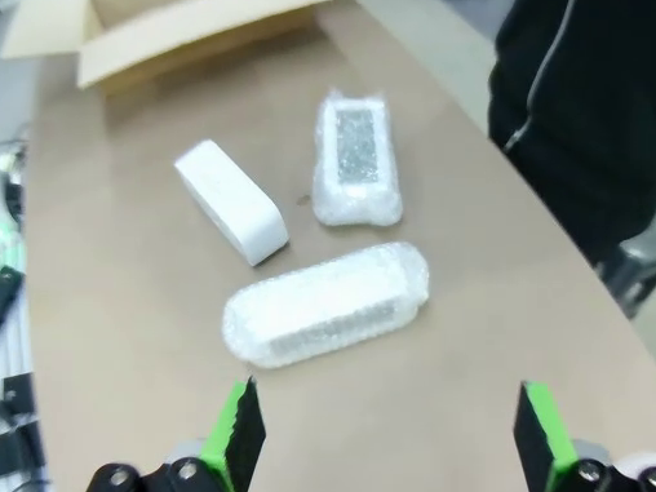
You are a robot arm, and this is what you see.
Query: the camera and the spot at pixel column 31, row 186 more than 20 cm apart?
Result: yes
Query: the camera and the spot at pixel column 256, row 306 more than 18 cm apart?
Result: yes
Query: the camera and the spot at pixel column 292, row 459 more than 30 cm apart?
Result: yes
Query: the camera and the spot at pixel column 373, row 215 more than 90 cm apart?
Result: no
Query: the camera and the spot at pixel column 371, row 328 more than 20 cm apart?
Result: yes
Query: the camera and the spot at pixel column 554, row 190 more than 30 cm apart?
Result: yes
